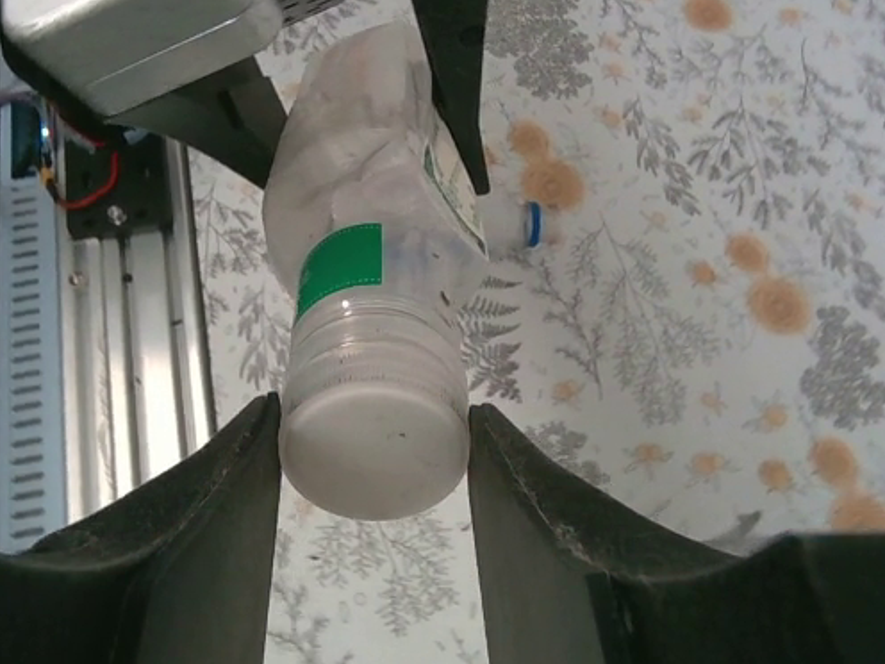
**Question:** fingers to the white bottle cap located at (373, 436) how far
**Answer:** My estimate: 0.9 centimeters.

